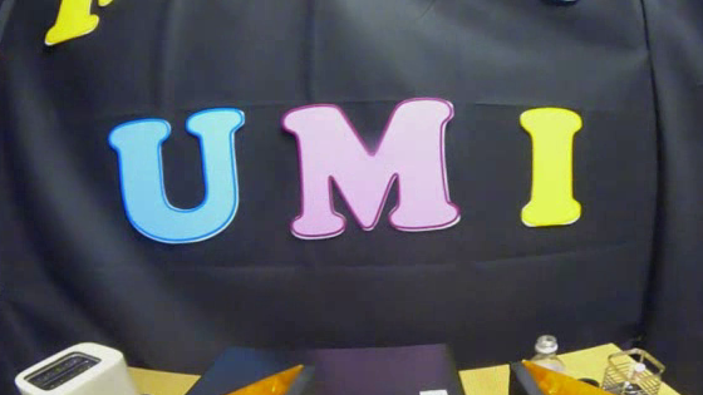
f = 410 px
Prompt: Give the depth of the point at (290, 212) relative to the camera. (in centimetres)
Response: about 87.4 centimetres

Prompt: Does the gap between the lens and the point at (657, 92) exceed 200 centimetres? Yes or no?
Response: no

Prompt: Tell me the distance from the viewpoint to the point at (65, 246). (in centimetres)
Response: about 82.0 centimetres

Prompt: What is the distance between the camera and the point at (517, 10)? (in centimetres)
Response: about 86.4 centimetres

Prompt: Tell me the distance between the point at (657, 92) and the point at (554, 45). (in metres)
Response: about 0.351 metres

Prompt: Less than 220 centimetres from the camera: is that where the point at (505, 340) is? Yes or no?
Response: yes

